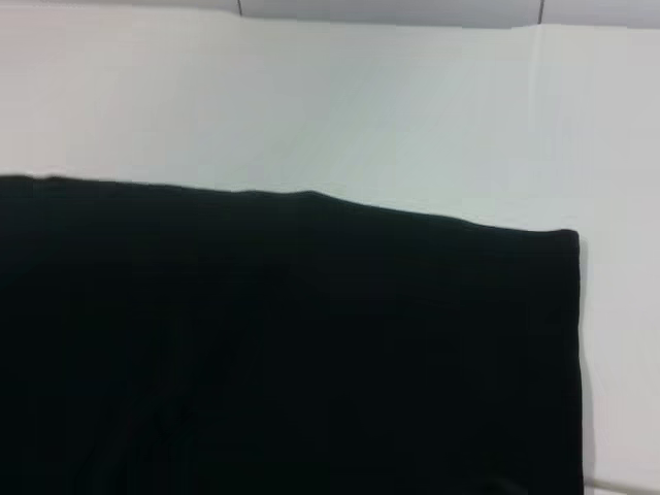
Give me the depth of the shirt at (290, 341). In centimetres, please.
=> 36.9
More than 70 cm between the camera and the spot at pixel (513, 250)? (Y/N)
=> N
i need the depth for the spot at pixel (276, 182)
In centimetres, please.
=> 50.5
Tell which is farther away: the spot at pixel (338, 117) or the spot at pixel (8, 378).
=> spot at pixel (338, 117)
Of the spot at pixel (243, 150) and the spot at pixel (436, 315), which has the smaller depth?
=> spot at pixel (436, 315)
Need depth of the spot at pixel (110, 165) from the camera. In centimetres, please.
=> 54.0
